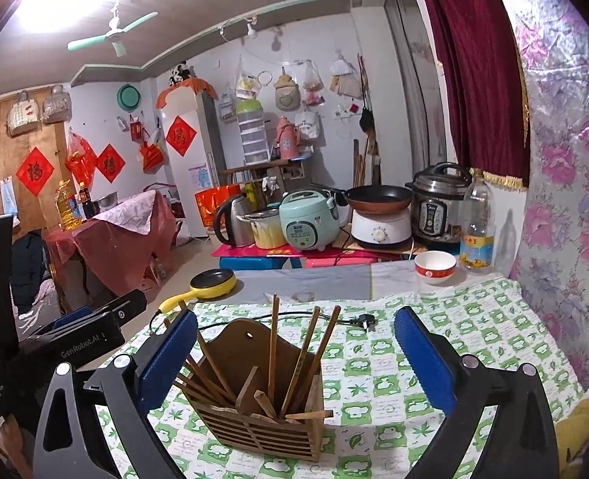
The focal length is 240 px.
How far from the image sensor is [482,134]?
593 mm

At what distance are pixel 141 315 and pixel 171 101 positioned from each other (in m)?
2.078

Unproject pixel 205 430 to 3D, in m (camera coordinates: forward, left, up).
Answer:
(0.263, 0.136, -0.288)

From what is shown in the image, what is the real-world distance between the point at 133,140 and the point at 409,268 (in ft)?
10.088

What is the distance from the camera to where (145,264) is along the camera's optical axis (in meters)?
1.594

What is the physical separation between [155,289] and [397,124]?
2.498 metres

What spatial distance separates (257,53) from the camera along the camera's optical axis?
1.940 meters

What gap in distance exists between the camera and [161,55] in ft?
5.694

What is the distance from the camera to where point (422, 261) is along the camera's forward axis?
59.3cm

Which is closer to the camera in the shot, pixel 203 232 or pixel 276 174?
pixel 276 174

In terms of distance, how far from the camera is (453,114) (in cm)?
70.9

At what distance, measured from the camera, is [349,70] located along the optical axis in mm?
1815

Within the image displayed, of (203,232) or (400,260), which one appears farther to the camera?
(203,232)

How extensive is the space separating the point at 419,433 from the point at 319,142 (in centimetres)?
235.3

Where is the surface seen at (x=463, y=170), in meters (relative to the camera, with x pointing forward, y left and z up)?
(0.672, -0.587, 0.244)

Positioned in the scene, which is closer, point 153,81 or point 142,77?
point 142,77

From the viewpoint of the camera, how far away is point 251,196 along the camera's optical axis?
2185mm
